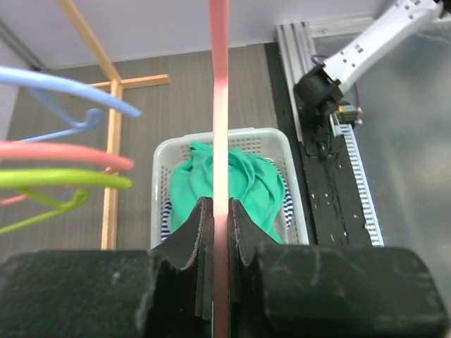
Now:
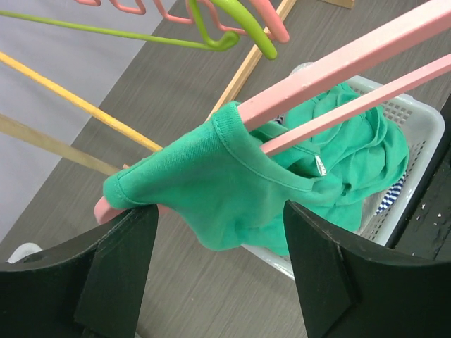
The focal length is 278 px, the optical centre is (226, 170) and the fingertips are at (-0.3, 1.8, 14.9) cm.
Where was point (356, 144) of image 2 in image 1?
[239, 192]
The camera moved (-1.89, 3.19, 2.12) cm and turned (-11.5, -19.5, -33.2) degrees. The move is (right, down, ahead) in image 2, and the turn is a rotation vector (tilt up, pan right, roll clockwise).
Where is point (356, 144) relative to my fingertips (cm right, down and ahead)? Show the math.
Same point in image 1: (239, 192)
Lens distortion: small
Without the rotation = (239, 192) rotated by (11.5, 19.5, 33.2) degrees = (335, 170)
Shift in y = 170 - 144 = 26 px
Pixels from centre = 170 - 170 = 0 px
Depth = (focal length * move down - pixels from centre * move ahead) / shift = (278 * 3.19 - 0 * 2.12) / 26 = (886.82 - 0) / 26 = 886.82 / 26 = 34.1 cm
Right of the camera ~ 16.1 cm
Down from the camera ~ -3.3 cm
Offset = (right, down, depth) - fingertips = (16.1, -3.3, 34.1) - (-0.3, 1.8, 14.9) = (16.4, -5.1, 19.2) cm
If I closed now, would that point be between the fingertips? no
